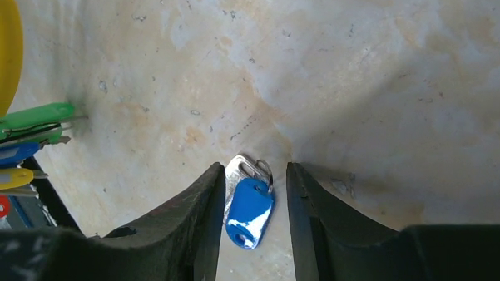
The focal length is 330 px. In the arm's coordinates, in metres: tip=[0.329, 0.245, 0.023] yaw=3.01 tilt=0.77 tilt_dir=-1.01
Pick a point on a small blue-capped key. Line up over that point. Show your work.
Small blue-capped key: at (13, 155)
Spot straight below the gripper: (270, 160)
Offset right in the picture ~ -0.167 m
Offset up in the picture ~ -0.020 m
Picture right, in the arm's axes = (cos(yaw), sin(yaw)) = (cos(3.01), sin(3.01)) = (-0.991, 0.131)
Picture up, in the arm's axes = (-sin(yaw), cos(yaw)) = (-0.131, -0.991)
Move = offset right * picture right + offset up * picture up = -0.167 * (-0.991, 0.131) + (-0.020) * (-0.131, -0.991) = (0.168, -0.002) m
New position = tip + move = (0.329, 0.245) + (0.168, -0.002) = (0.497, 0.243) m
Distance to move = sqrt(0.168**2 + (-0.002)**2) = 0.168 m
Already lined up (within 0.02 m)? 0.168 >= 0.02, so no
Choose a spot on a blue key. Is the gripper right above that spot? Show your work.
Blue key: at (252, 205)
Spot straight below the gripper: (270, 160)
Offset right in the picture ~ -0.008 m
Offset up in the picture ~ -0.025 m
Picture right, in the arm's axes = (cos(yaw), sin(yaw)) = (cos(3.01), sin(3.01)) = (-0.991, 0.131)
Picture up, in the arm's axes = (-sin(yaw), cos(yaw)) = (-0.131, -0.991)
Move = offset right * picture right + offset up * picture up = -0.008 * (-0.991, 0.131) + (-0.025) * (-0.131, -0.991) = (0.011, 0.024) m
New position = tip + move = (0.329, 0.245) + (0.011, 0.024) = (0.340, 0.269) m
Distance to move = sqrt(0.011**2 + 0.024**2) = 0.026 m
Lined up (within 0.02 m)? 0.026 >= 0.02, so no
